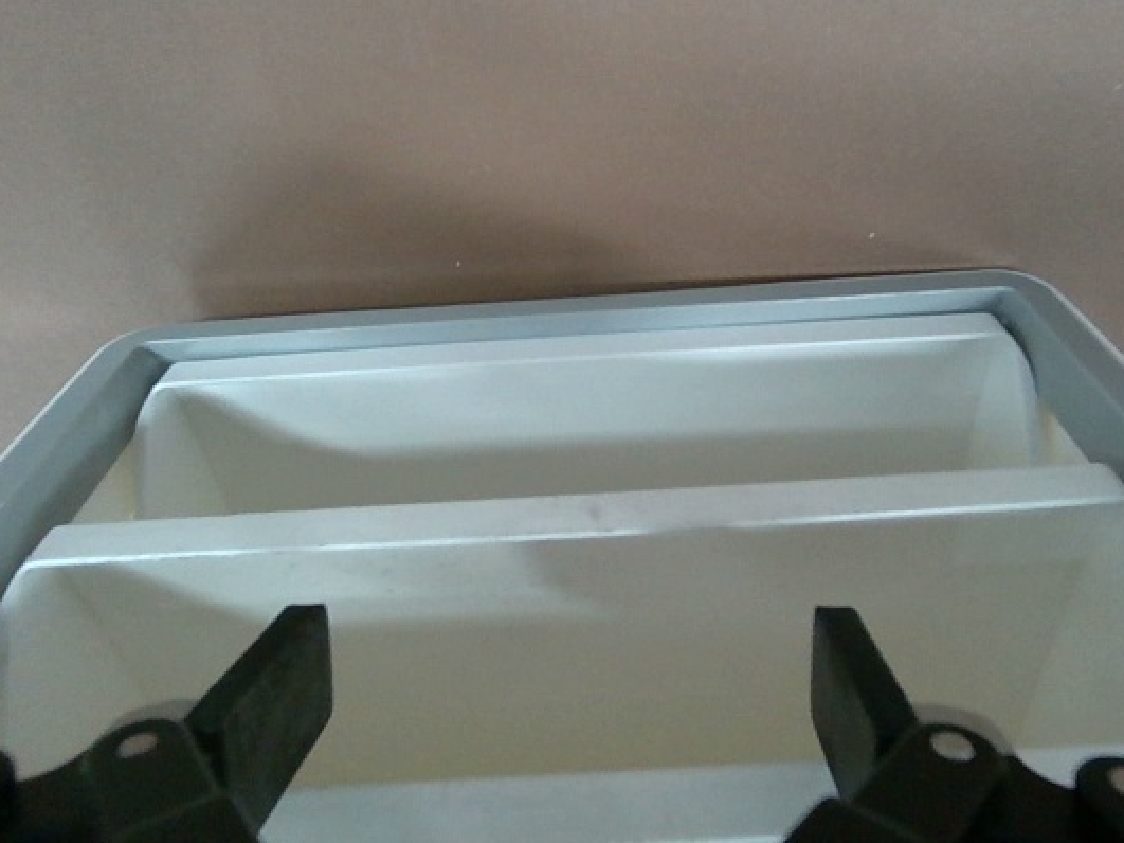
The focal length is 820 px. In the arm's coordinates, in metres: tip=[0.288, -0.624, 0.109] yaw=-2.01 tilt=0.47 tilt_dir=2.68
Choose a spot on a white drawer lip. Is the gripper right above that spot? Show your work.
White drawer lip: at (572, 524)
Going straight down, the gripper lands at: (576, 566)
Gap right in the picture ≈ -0.001 m
Gap up in the picture ≈ 0.009 m
Picture right, in the arm's axes = (cos(yaw), sin(yaw)) = (cos(-2.01), sin(-2.01)) = (-0.425, -0.905)
Picture up, in the arm's axes = (-sin(yaw), cos(yaw)) = (0.905, -0.425)
Move = gap right × picture right + gap up × picture up = -0.001 × (-0.425, -0.905) + 0.009 × (0.905, -0.425) = (0.009, -0.003) m
Target = tip + move = (0.288, -0.624) + (0.009, -0.003) = (0.297, -0.627) m
Distance to move = √(0.009² + (-0.003)²) = 0.009 m
Lined up (within 0.02 m)? 0.009 < 0.02, so yes
